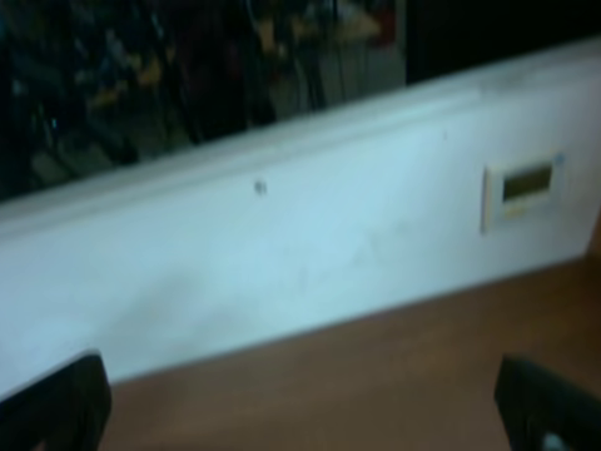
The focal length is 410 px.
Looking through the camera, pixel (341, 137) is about 0.552m away.
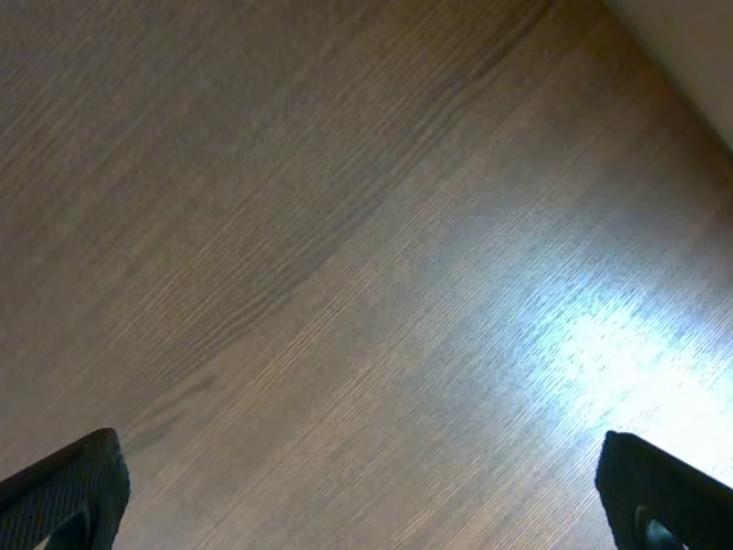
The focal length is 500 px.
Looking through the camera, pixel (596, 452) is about 0.382m away.
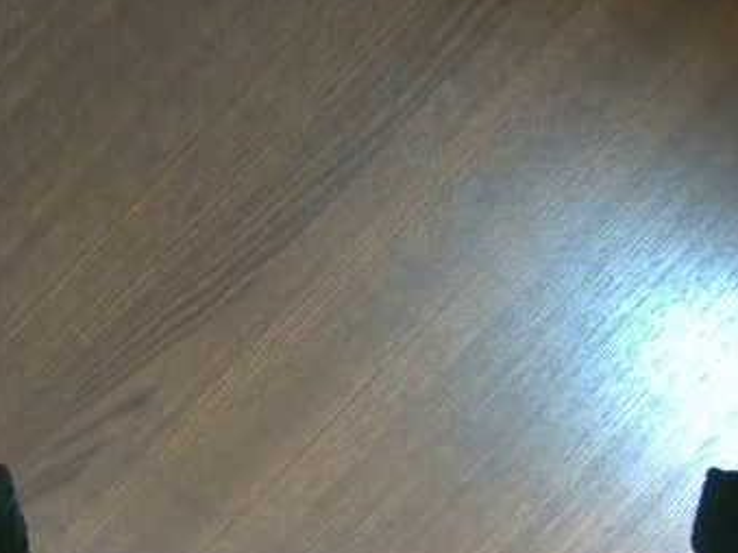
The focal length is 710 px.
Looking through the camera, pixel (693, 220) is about 0.362m away.
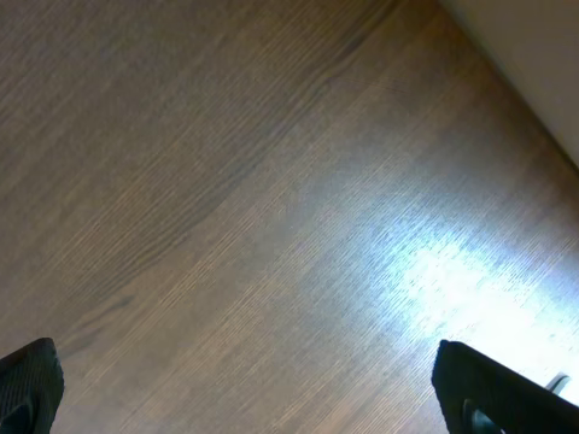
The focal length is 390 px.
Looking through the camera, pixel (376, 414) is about 0.393m away.
